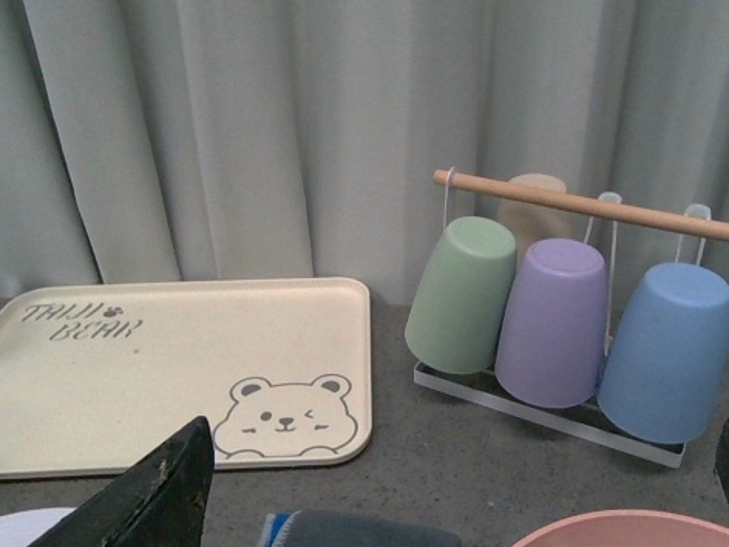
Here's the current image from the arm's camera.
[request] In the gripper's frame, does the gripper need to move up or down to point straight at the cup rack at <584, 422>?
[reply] Down.
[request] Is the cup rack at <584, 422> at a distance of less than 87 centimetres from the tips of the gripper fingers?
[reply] Yes.
